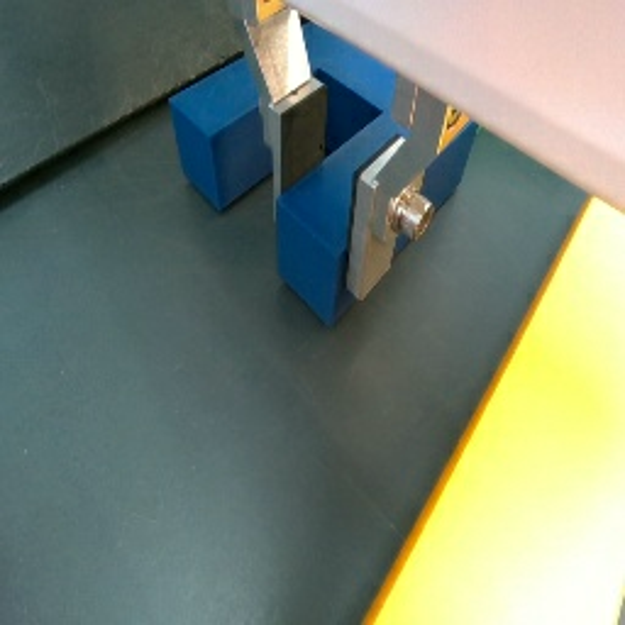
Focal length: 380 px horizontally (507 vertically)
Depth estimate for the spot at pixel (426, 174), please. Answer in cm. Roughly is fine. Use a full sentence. Measured from the camera, the spot at pixel (426, 174) is 16 centimeters away.
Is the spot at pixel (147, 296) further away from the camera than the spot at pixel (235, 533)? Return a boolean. true
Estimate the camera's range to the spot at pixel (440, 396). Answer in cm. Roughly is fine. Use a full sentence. The camera is separated from the spot at pixel (440, 396) by 14 centimeters.
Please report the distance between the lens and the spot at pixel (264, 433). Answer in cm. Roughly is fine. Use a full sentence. The range from the camera to the spot at pixel (264, 433) is 13 centimeters.
